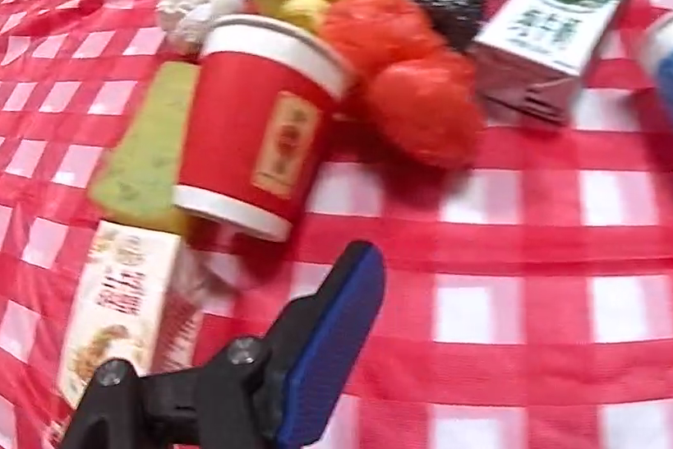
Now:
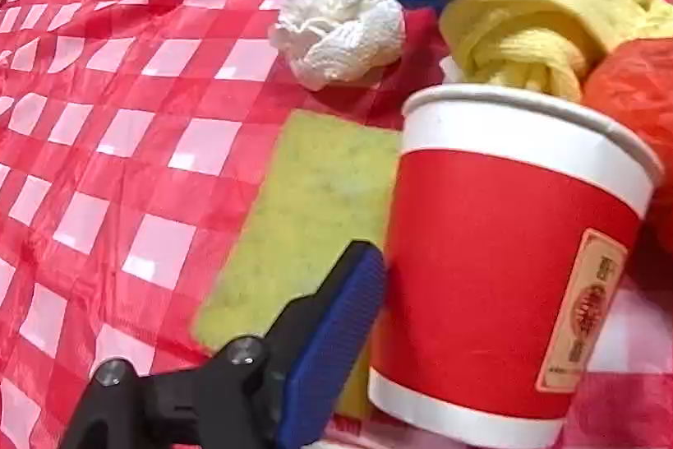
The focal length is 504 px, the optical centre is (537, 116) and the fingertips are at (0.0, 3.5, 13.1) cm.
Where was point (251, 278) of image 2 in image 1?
[128, 158]
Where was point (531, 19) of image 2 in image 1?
out of view
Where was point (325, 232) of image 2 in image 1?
[172, 126]
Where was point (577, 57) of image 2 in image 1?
[326, 8]
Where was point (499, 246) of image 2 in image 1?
[232, 98]
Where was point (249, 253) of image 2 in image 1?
[127, 145]
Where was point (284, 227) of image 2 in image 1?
[149, 127]
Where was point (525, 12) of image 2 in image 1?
out of view
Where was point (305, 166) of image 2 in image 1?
[166, 92]
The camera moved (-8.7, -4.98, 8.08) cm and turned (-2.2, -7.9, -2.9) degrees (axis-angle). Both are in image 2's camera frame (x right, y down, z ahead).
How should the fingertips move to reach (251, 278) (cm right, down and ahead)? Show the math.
Same point in image 1: (128, 158)
Lens distortion: too large to triangulate
Depth: about 14.0 cm
Right of the camera: about -9.4 cm
Down from the camera: about 5.3 cm
From the fingertips = (right, down, depth) - fingertips = (-9.4, 5.3, 14.0) - (0.0, 3.5, 13.1) = (-9.4, 1.8, 0.9) cm
Would the fingertips close on that exact spot? no
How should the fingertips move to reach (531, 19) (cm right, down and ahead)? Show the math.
Same point in image 1: out of view, so can't triangulate
Depth: about 17.3 cm
Right of the camera = (x - centre x) * depth / focal length = (531 - 537) * 17.3 / 504 = -0.2 cm
Down from the camera = (y - centre y) * depth / focal length = (19 - 116) * 17.3 / 504 = -3.3 cm
From the fingertips = (right, down, depth) - fingertips = (-0.2, -3.3, 17.3) - (0.0, 3.5, 13.1) = (-0.2, -6.8, 4.2) cm
Would the fingertips close on that exact spot? no
